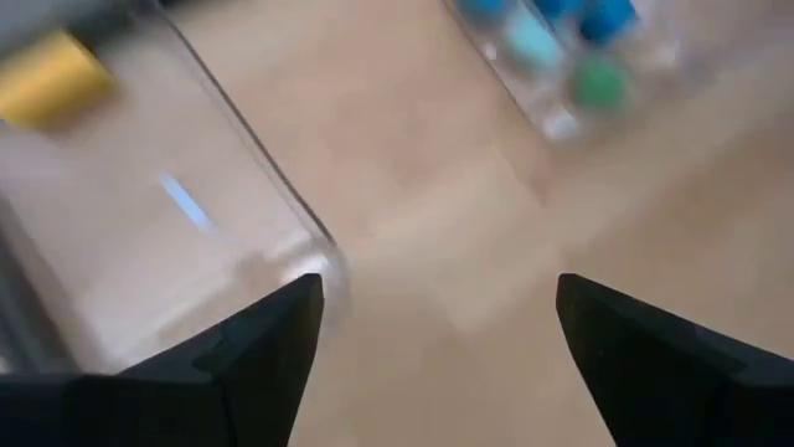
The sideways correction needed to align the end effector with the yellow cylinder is 21.6 cm to the left.
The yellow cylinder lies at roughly 23.7 cm from the camera.
